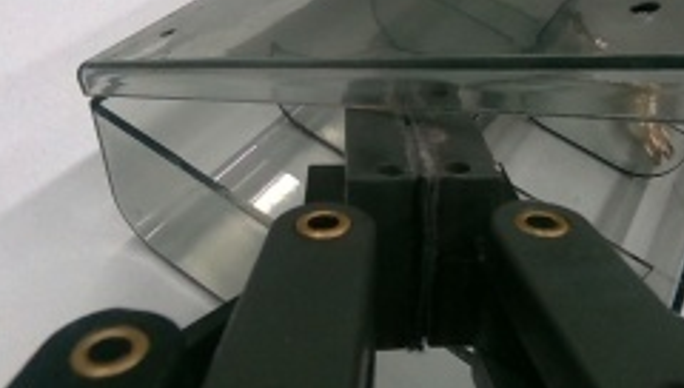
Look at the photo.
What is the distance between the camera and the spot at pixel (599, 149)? Looks like 21.0 cm.
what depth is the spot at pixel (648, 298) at Depth: 6.3 cm.
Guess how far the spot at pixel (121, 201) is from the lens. It's 15.0 cm away.
